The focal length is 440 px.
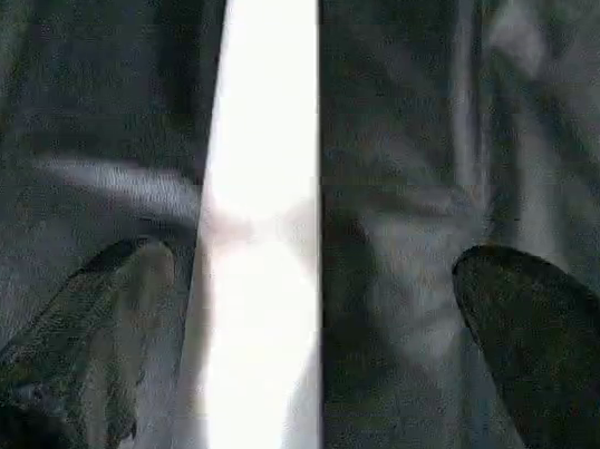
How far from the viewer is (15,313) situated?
132 mm

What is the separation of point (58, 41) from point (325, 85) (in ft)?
0.341

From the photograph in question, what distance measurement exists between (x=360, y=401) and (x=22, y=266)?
4.64 inches

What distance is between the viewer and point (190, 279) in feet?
0.486

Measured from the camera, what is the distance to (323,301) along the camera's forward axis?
0.155 m

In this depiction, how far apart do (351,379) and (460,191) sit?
8.7 centimetres

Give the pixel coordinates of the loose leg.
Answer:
[260,176]

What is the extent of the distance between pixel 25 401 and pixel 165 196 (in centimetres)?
10.4

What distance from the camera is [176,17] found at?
0.578ft

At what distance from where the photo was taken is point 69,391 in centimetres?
6.0

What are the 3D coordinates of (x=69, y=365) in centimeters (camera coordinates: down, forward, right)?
(2.0, 6.1, -3.2)

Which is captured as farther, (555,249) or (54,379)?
(555,249)

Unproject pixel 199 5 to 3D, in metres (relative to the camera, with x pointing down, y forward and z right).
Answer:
(-0.091, 0.180, -0.042)

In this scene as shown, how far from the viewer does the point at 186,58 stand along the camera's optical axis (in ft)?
0.562

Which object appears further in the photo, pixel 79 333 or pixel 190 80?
pixel 190 80

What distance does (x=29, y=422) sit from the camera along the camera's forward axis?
0.183 ft

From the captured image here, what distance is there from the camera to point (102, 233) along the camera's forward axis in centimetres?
14.5

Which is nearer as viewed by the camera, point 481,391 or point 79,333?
point 79,333
